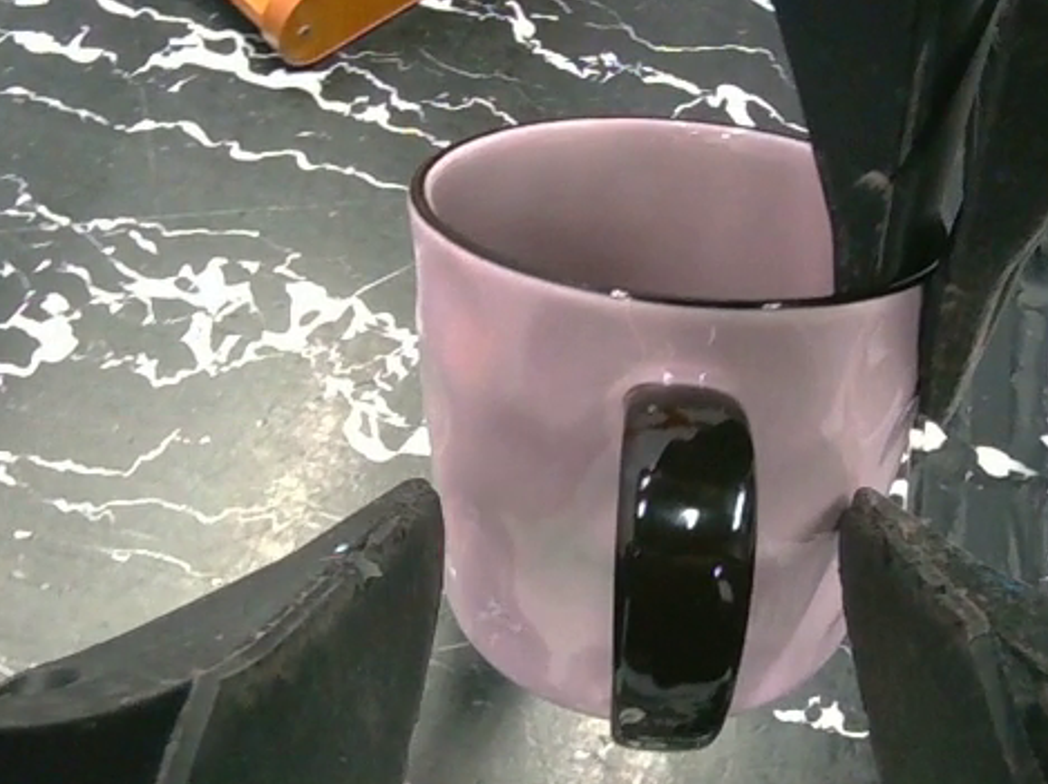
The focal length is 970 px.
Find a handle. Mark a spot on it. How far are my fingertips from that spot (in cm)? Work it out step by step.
Where the fingertips would meet: at (637, 504), depth ≈ 14.9 cm
Handle: at (687, 485), depth ≈ 11.1 cm
Ahead = object depth - fingertip depth = 11.1 - 14.9 = -3.8 cm
Right of the fingertips ≈ 0.6 cm
Down from the fingertips ≈ -0.7 cm
Straight-line distance = sqrt(ahead^2 + right^2 + down^2) = sqrt((-3.8)^2 + 0.6^2 + (-0.7)^2) = 3.9 cm
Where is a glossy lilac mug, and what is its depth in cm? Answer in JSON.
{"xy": [667, 392], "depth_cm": 12.5}
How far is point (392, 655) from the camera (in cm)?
12.0
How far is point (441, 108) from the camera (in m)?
0.395
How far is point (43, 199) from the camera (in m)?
0.336
